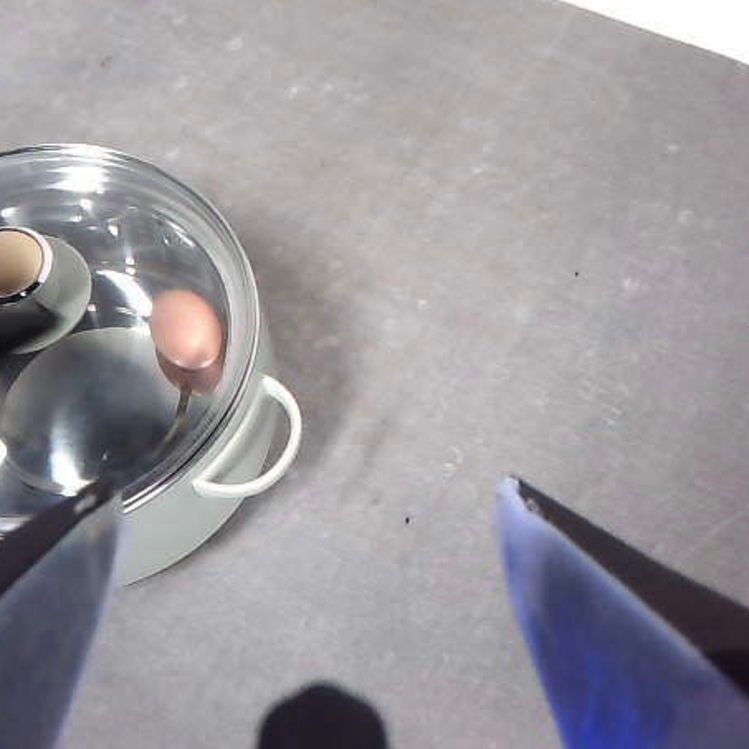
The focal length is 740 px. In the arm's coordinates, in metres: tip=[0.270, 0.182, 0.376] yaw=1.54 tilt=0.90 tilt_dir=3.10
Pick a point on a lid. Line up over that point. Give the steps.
Lid: pixel (123, 392)
Where the gripper would land: (290, 701)
Offset right in the picture: about -0.119 m
Offset up in the picture: about 0.189 m
Picture right, in the arm's axes = (cos(yaw), sin(yaw)) = (cos(1.54), sin(1.54)) = (0.031, 1.000)
Picture up, in the arm's axes = (-sin(yaw), cos(yaw)) = (-1.000, 0.031)
Move = offset right * picture right + offset up * picture up = -0.119 * (0.031, 1.000) + 0.189 * (-1.000, 0.031) = (-0.193, -0.113) m
Target = tip + move = (0.270, 0.182) + (-0.193, -0.113) = (0.077, 0.069) m
Distance to move = sqrt((-0.193)^2 + (-0.113)^2) = 0.224 m
Lined up already (within 0.02 m)? 0.224 >= 0.02, so no
